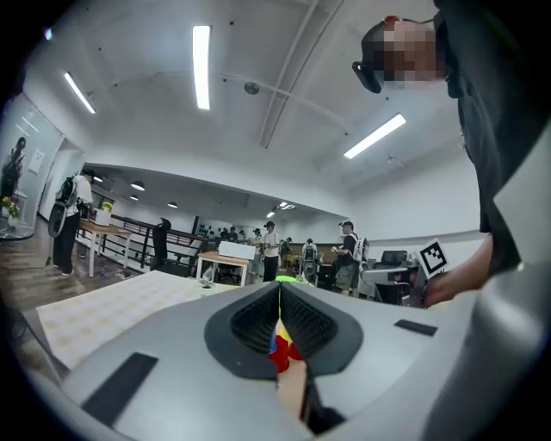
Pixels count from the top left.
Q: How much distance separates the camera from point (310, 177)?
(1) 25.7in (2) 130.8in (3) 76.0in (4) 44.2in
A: 2
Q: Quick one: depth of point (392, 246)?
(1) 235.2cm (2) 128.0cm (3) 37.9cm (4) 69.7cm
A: 1
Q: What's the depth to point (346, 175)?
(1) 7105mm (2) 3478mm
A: 2
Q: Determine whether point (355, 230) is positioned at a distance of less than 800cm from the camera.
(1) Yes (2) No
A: 1
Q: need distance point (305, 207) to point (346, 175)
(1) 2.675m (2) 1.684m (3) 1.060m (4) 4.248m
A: 2
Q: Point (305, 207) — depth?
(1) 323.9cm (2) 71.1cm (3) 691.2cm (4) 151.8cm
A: 1
